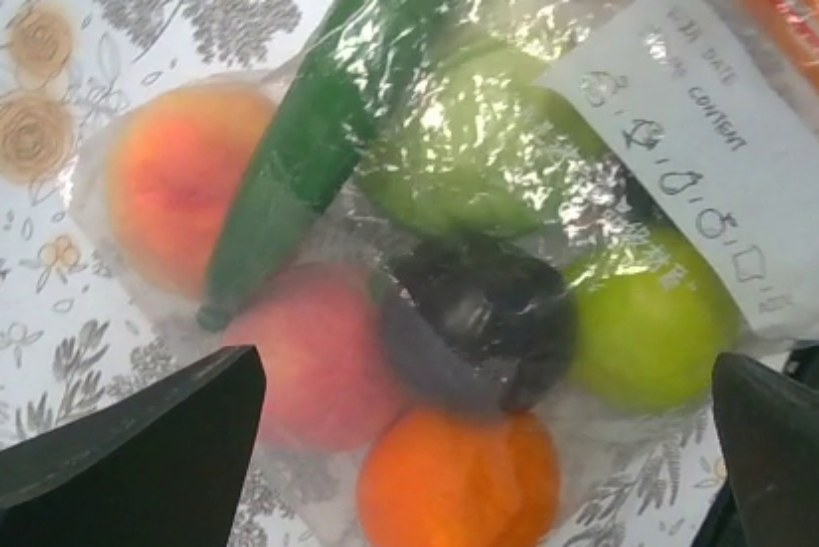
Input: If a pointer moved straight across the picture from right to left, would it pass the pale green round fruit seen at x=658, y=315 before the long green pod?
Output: Yes.
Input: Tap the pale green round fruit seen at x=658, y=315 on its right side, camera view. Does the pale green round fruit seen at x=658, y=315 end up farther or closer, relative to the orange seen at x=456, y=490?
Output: Closer.
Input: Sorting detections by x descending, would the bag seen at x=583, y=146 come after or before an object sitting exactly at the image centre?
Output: Before.
